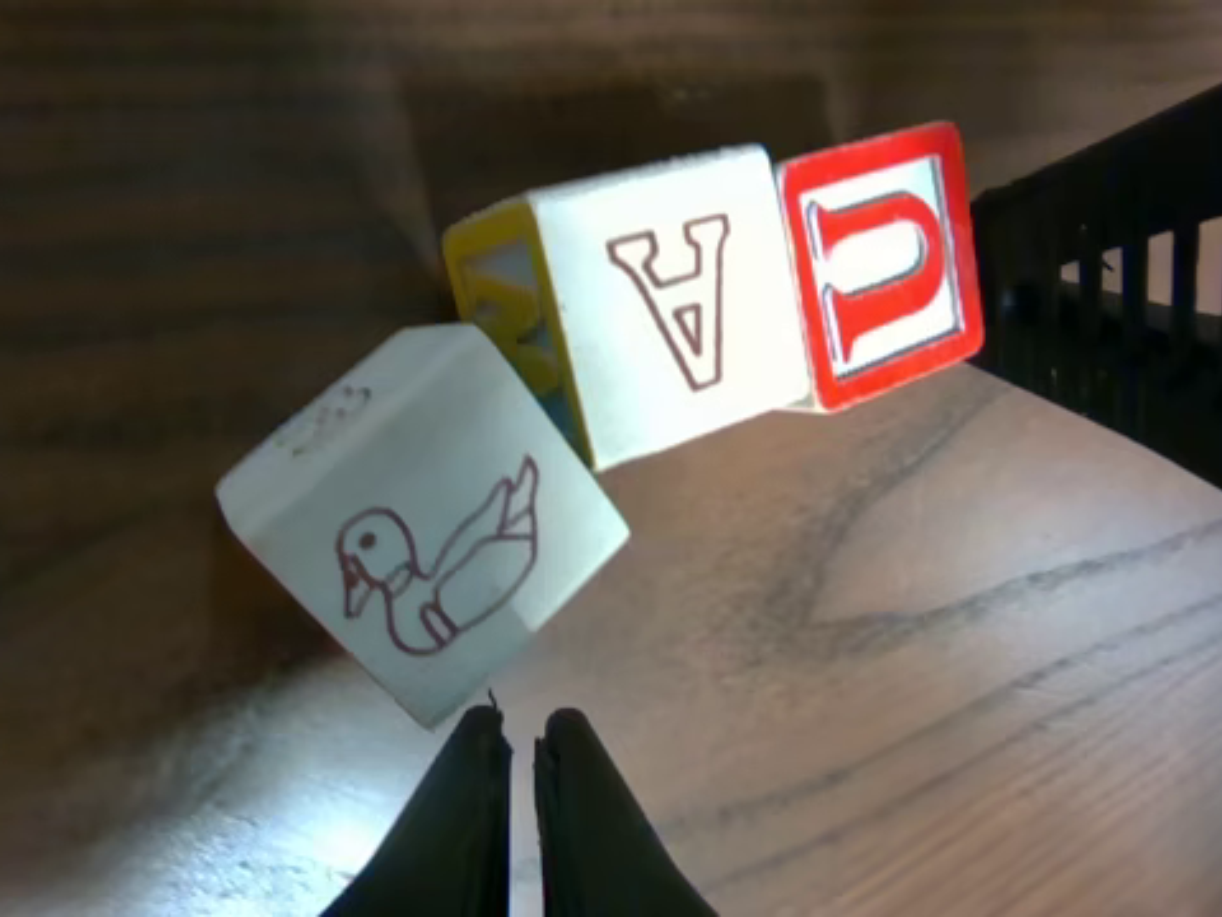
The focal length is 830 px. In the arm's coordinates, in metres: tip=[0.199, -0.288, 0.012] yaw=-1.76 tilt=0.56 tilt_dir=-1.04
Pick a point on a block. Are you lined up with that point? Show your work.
Block: at (418, 508)
Spot straight below the gripper: (447, 685)
Gap right in the picture ≈ -0.015 m
Gap up in the picture ≈ 0.031 m
Picture right, in the arm's axes = (cos(yaw), sin(yaw)) = (cos(-1.76), sin(-1.76)) = (-0.188, -0.982)
Picture up, in the arm's axes = (-sin(yaw), cos(yaw)) = (0.982, -0.188)
Move = gap right · picture right + gap up · picture up = -0.015 · (-0.188, -0.982) + 0.031 · (0.982, -0.188) = (0.033, 0.009) m
Target = tip + move = (0.199, -0.288) + (0.033, 0.009) = (0.232, -0.279) m
Distance to move = √(0.033² + 0.009²) = 0.034 m
Lined up (within 0.02 m)? 0.034 ≥ 0.02, so no
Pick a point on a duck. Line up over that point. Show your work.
Duck: at (441, 597)
Spot straight below the gripper: (447, 685)
Gap right in the picture ≈ -0.012 m
Gap up in the picture ≈ 0.022 m
Picture right, in the arm's axes = (cos(yaw), sin(yaw)) = (cos(-1.76), sin(-1.76)) = (-0.188, -0.982)
Picture up, in the arm's axes = (-sin(yaw), cos(yaw)) = (0.982, -0.188)
Move = gap right · picture right + gap up · picture up = -0.012 · (-0.188, -0.982) + 0.022 · (0.982, -0.188) = (0.024, 0.008) m
Target = tip + move = (0.199, -0.288) + (0.024, 0.008) = (0.223, -0.280) m
Distance to move = √(0.024² + 0.008²) = 0.025 m
Already lined up (within 0.02 m)? 0.025 ≥ 0.02, so no
